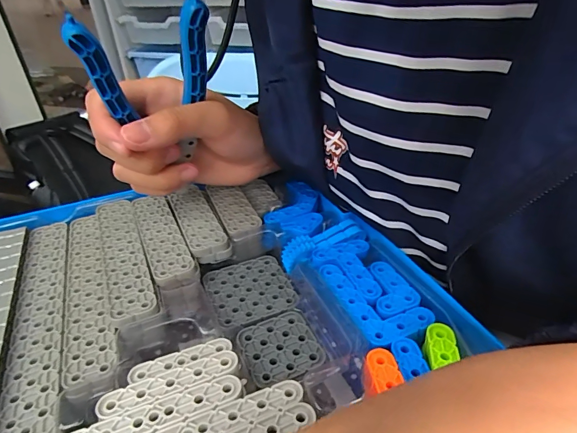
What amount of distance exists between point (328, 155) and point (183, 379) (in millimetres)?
158

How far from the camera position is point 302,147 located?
0.258 metres

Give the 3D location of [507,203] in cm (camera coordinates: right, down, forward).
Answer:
(8.1, -0.5, 14.9)

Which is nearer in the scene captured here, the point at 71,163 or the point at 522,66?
the point at 522,66

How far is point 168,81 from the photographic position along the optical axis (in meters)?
0.248

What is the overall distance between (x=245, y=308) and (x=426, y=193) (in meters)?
0.120

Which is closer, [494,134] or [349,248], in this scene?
[494,134]

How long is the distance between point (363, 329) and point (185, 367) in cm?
8.8

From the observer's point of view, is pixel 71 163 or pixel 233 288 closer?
pixel 233 288

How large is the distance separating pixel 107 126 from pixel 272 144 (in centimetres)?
10.4

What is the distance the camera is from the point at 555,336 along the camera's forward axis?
111 mm

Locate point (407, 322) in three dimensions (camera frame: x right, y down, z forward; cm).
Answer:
(6.0, 5.3, 20.0)

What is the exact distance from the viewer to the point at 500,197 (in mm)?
150

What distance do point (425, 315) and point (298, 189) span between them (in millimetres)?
144

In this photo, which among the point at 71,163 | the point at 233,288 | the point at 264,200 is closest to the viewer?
the point at 233,288

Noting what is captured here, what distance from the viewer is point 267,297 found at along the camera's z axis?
241mm

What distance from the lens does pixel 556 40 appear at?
4.85 inches

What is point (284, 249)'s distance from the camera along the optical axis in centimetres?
26.0

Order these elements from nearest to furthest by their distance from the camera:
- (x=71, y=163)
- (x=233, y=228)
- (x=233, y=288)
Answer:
(x=233, y=288)
(x=233, y=228)
(x=71, y=163)

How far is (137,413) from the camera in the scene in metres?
0.166

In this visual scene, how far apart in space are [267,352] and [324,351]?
0.029 meters

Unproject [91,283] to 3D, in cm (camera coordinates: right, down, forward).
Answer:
(-12.0, 4.1, 23.9)

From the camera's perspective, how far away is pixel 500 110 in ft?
0.484
